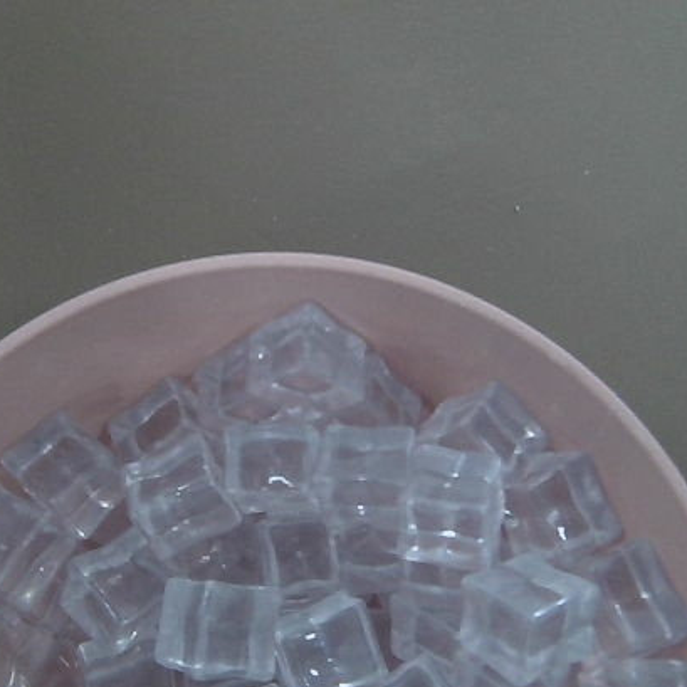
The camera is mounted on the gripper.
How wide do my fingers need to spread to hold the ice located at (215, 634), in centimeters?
2.7
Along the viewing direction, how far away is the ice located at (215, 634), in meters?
0.192
